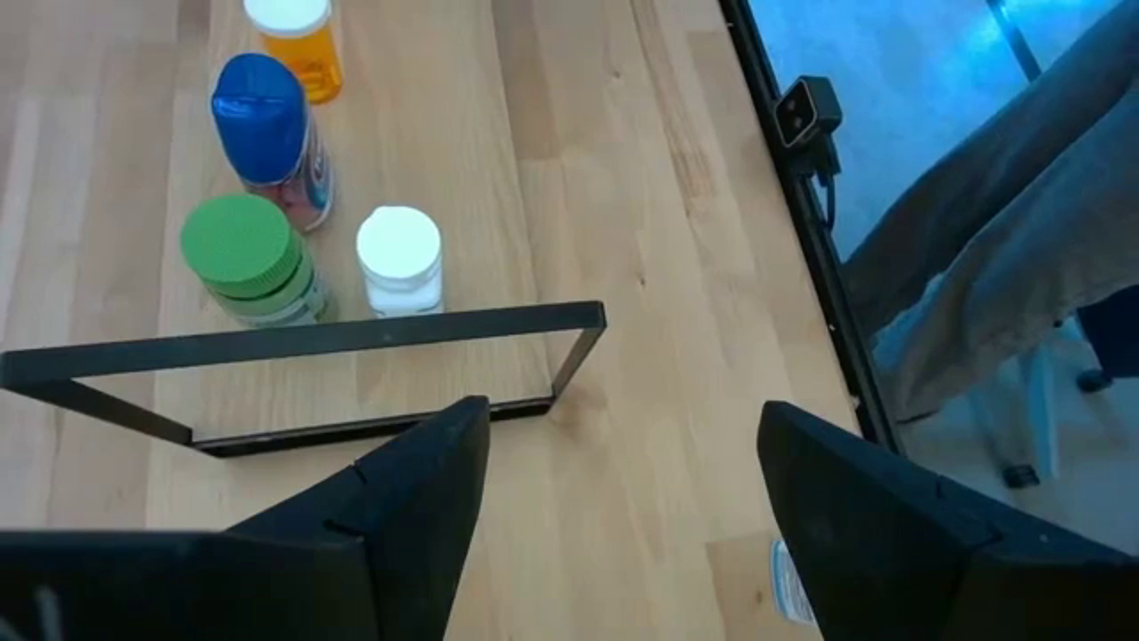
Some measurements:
Is it true that the blue-capped bottle @ [262, 116] is anywhere but the right half of the image?
Answer: yes
Seen through the back of a slide of this image, which side holds the blue-capped bottle @ [262, 116], left or right?
Answer: right
